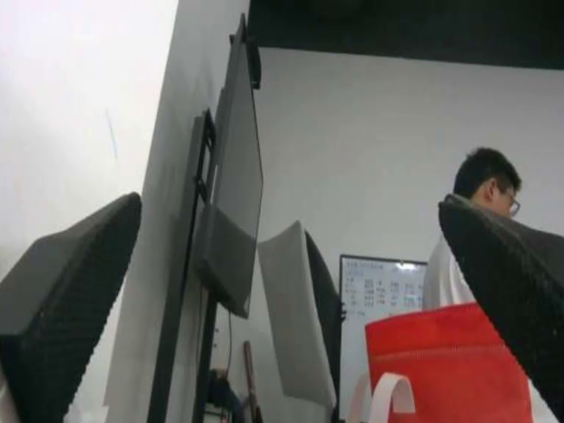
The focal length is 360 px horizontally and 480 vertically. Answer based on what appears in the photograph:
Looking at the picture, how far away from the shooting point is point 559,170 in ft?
10.098

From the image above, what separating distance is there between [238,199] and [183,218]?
22.4cm

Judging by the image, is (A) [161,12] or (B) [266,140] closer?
(A) [161,12]

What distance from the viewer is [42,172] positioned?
964mm

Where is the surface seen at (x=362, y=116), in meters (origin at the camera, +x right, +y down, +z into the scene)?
(0.709, -0.633, 3.230)

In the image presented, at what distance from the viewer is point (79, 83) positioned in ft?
3.338

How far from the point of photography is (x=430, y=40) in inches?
128.18

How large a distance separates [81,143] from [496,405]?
1.051m

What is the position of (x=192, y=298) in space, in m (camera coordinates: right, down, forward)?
(-0.322, 0.231, 1.263)

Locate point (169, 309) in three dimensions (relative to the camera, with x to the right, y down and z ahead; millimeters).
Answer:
(-324, 209, 1006)

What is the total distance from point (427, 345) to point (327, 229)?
9.050ft

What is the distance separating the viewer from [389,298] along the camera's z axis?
9.290ft

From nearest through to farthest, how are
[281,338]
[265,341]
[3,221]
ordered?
1. [3,221]
2. [281,338]
3. [265,341]

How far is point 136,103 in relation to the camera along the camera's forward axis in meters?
0.999

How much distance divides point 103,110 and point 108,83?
0.211ft

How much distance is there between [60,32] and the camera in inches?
41.45

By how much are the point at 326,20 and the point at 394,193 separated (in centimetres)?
126.0

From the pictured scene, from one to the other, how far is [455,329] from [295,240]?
5.135 ft

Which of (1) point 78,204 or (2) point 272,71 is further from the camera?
(2) point 272,71

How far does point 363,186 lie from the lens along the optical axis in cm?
309.4

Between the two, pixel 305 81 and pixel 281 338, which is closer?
pixel 281 338

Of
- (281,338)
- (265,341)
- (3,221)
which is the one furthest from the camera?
(265,341)

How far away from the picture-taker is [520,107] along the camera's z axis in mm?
3223
